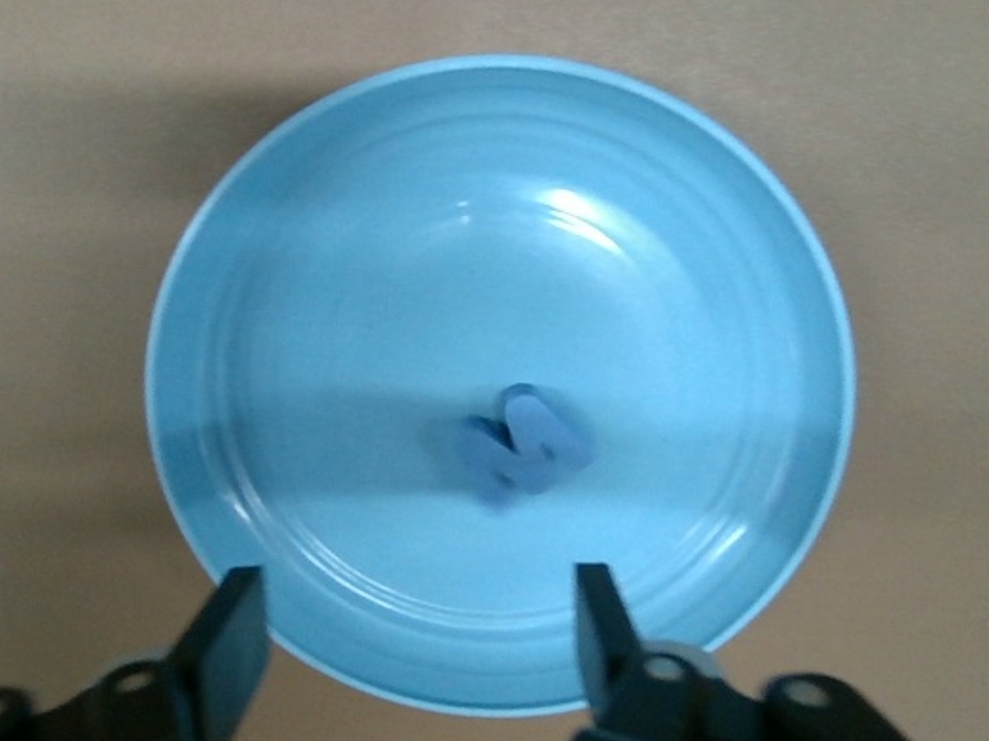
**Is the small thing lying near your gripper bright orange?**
No, the small thing is blue.

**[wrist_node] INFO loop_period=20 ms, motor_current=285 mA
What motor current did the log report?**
285 mA

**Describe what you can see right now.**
A shiny round blue plate sits on a plain brown surface with a small, wavy blue object on it, and two dark gripper fingers reach in from the bottom edge.

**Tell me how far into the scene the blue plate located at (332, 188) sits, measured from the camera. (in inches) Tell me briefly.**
From the viewpoint of this photo, the blue plate located at (332, 188) is 8.0 in away.

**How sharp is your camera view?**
Somewhat blurry and grainy

